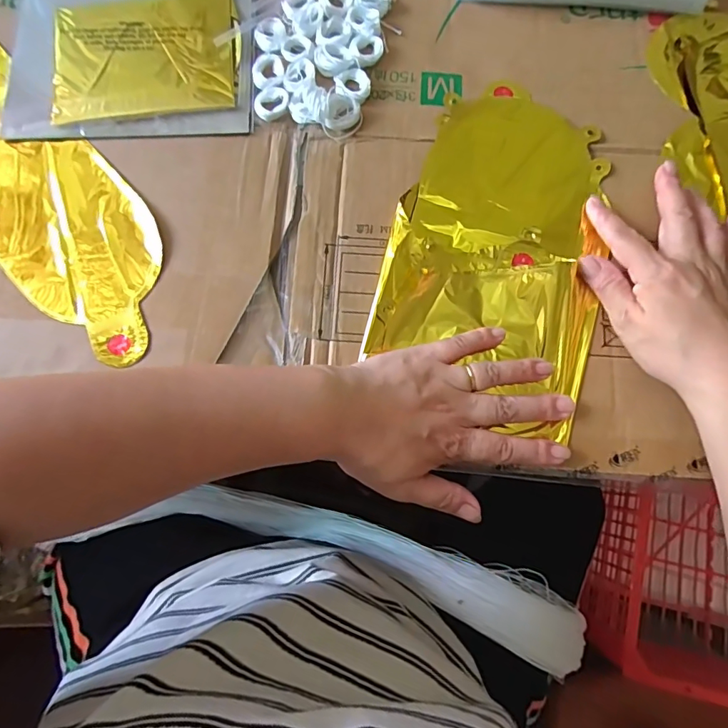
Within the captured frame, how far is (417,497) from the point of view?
30.1cm

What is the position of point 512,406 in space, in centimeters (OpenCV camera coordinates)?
(9.8, 2.7, 31.3)

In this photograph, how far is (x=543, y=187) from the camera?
14.08 inches

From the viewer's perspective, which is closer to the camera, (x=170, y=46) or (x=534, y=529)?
(x=170, y=46)

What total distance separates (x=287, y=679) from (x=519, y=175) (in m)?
0.370

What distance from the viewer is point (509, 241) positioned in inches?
13.66

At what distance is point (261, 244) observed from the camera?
353 mm

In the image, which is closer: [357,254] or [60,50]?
[357,254]

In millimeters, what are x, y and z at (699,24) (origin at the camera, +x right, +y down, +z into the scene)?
(287, -291, 389)

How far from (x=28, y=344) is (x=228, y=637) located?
0.781 ft

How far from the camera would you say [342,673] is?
303 mm

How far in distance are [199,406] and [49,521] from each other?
7.6 cm

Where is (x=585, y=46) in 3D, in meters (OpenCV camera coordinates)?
(0.190, -0.272, 0.390)

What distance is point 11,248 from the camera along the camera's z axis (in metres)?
0.354

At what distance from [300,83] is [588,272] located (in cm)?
27.0

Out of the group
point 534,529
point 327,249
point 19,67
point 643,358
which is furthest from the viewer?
point 534,529

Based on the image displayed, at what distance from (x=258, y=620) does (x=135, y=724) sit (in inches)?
4.23

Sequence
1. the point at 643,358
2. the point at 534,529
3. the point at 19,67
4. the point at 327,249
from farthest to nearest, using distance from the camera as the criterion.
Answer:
1. the point at 534,529
2. the point at 19,67
3. the point at 327,249
4. the point at 643,358

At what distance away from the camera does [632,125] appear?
1.202 ft

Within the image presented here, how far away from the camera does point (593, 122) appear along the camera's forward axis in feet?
1.206

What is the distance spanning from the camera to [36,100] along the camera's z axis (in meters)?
0.399

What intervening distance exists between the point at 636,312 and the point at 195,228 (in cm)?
31.7

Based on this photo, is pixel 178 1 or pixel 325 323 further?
pixel 178 1
